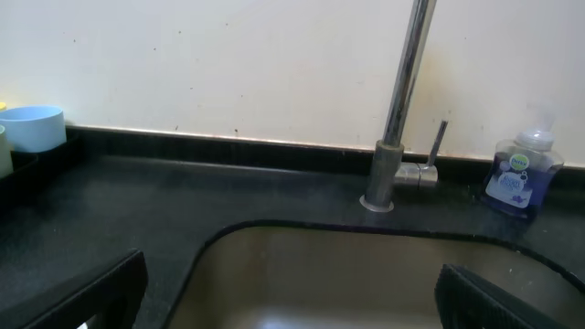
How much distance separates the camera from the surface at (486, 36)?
0.416 meters.
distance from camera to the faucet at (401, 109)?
0.356 meters.
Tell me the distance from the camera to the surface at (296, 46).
0.424 meters.
